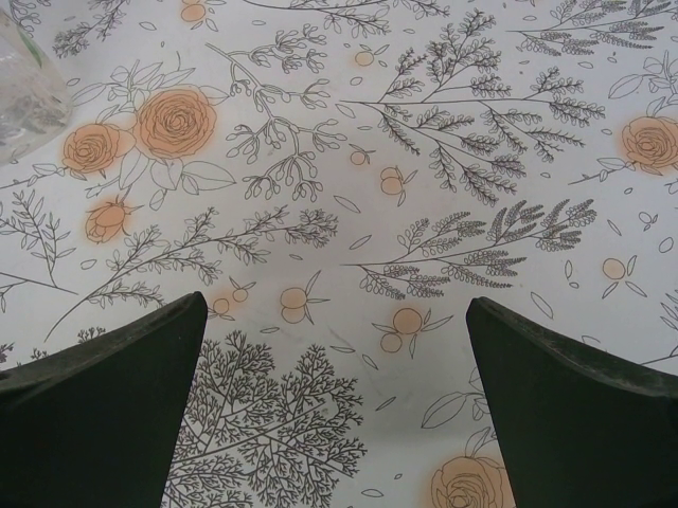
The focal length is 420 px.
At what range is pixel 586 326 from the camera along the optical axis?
0.168m

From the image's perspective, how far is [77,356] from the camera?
0.090m

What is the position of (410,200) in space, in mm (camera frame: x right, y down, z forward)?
(31, -23, 185)

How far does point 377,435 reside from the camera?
159 mm

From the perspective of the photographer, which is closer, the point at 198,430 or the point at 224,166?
the point at 198,430

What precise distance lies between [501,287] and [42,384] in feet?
0.513

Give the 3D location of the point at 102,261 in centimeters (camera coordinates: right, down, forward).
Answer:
(-10.4, 0.4, 18.1)

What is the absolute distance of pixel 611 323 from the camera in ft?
0.550

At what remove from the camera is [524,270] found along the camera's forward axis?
17.5 cm

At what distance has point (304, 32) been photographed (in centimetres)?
21.2

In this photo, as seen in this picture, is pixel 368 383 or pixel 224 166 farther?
pixel 224 166

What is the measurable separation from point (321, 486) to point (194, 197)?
131 millimetres

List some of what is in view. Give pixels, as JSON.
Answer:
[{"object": "clear bottle", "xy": [23, 90]}]

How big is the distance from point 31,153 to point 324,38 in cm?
15.3

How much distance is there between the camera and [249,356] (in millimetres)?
168

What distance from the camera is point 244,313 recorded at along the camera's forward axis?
17.3cm

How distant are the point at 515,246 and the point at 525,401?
8.9cm

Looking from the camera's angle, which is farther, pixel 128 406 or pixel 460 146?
pixel 460 146
